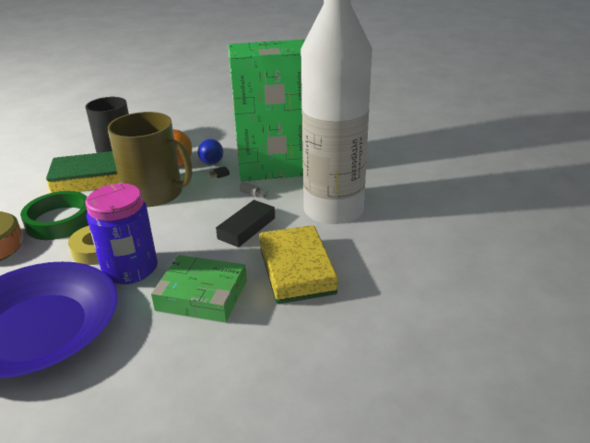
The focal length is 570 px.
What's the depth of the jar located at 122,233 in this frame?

647 mm.

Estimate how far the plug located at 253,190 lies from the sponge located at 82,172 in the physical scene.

268 mm.

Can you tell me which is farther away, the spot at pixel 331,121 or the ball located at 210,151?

The ball located at 210,151.

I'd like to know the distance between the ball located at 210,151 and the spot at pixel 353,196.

274 mm.

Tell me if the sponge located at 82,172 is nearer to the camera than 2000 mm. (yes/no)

Yes.

